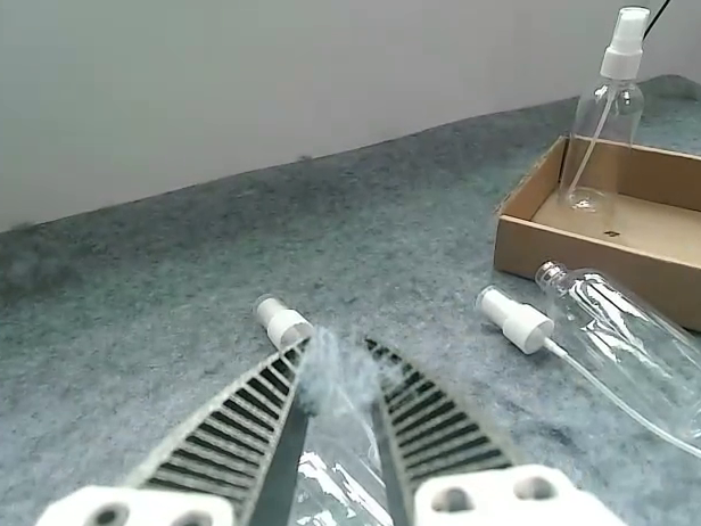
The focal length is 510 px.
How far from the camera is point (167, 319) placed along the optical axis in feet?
1.053

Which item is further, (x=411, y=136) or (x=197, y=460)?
(x=411, y=136)

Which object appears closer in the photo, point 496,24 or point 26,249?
point 26,249

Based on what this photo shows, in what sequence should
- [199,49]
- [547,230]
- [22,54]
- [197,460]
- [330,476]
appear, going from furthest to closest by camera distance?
[199,49] → [22,54] → [547,230] → [330,476] → [197,460]

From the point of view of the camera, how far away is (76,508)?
0.073m

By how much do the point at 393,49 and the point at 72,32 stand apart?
10.58 inches

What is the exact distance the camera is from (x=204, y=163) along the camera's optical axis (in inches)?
18.20

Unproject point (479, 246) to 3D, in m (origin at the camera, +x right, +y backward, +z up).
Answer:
(0.093, -0.369, 0.012)

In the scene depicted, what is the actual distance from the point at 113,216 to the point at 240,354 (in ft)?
0.696

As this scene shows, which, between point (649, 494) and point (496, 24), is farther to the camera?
point (496, 24)

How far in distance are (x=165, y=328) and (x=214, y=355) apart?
0.141 ft

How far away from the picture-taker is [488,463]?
87 millimetres

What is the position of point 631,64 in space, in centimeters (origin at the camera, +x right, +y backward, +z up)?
(18.2, -33.5, 12.9)

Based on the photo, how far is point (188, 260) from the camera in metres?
0.373

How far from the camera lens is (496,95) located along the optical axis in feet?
1.852

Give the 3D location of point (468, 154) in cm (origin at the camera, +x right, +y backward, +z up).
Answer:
(11.3, -49.5, 10.5)

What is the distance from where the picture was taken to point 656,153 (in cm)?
39.0

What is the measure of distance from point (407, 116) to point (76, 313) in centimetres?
35.9

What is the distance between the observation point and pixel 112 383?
280mm

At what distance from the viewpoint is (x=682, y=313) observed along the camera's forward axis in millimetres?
287

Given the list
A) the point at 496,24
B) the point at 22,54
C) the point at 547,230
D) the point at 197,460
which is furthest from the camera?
the point at 496,24

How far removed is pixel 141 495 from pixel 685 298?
11.68 inches

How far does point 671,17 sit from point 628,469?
1.956 feet
